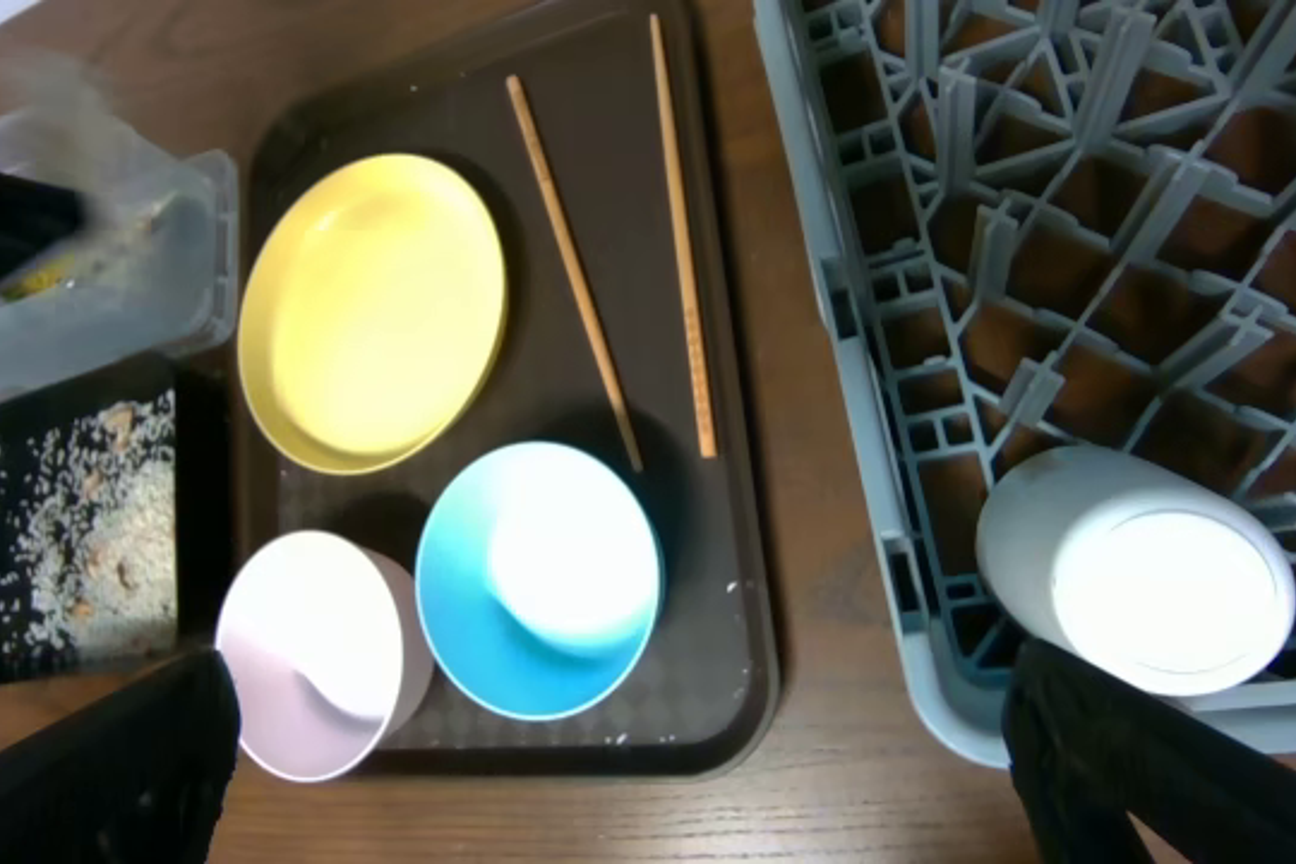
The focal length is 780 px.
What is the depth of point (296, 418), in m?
0.46
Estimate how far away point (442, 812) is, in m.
0.39
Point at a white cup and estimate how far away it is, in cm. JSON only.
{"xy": [1143, 577], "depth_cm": 20.6}
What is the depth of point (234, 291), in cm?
50.0
